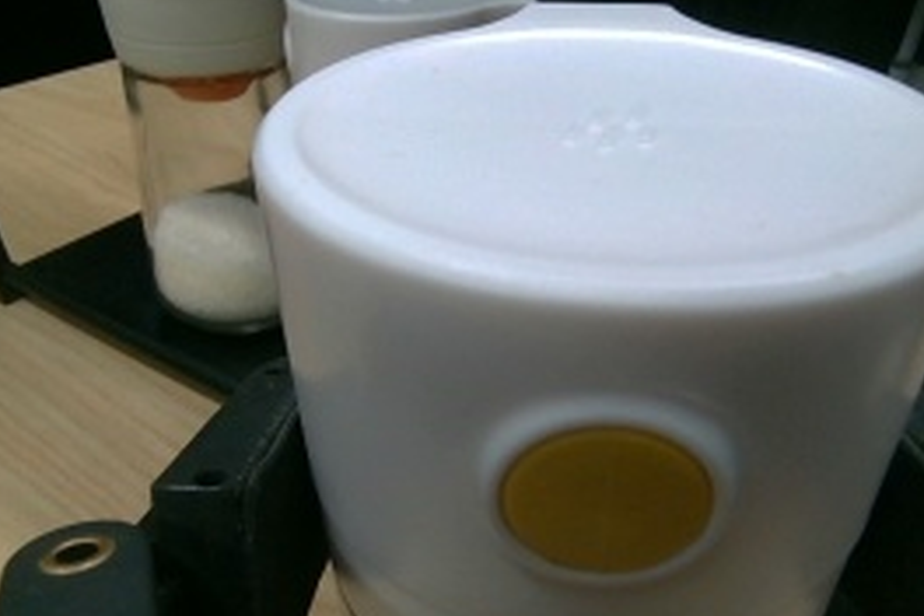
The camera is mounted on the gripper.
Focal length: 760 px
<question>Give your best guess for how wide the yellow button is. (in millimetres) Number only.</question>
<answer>13</answer>
